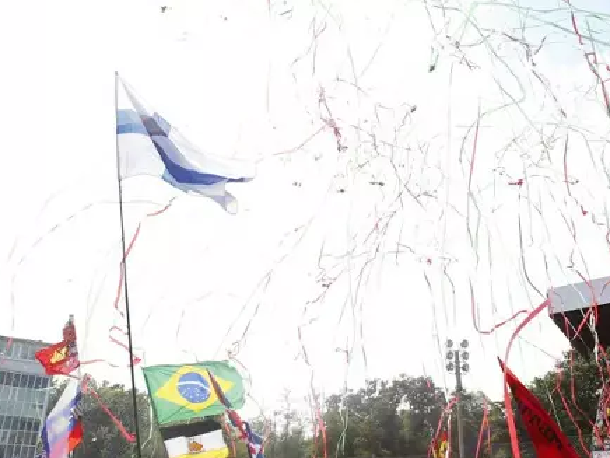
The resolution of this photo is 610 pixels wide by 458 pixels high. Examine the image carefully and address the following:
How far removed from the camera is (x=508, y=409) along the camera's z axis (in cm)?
421

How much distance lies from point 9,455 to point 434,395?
3259cm

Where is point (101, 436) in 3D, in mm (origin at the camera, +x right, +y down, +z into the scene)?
(-15519, 16404, 51666)

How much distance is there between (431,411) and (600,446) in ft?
53.7

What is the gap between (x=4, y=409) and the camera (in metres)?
52.7

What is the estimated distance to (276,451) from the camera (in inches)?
1588

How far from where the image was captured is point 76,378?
1342 centimetres

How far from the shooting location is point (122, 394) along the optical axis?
182 feet

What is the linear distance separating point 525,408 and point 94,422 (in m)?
53.5

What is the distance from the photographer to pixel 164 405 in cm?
1166

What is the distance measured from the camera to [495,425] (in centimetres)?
3509

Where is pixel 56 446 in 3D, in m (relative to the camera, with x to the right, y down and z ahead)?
(-4.76, 4.31, 13.05)

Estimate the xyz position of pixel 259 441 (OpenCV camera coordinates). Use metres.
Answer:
(-0.94, 4.74, 14.10)

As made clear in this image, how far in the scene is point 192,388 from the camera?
1217 centimetres

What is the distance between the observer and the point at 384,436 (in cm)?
3770
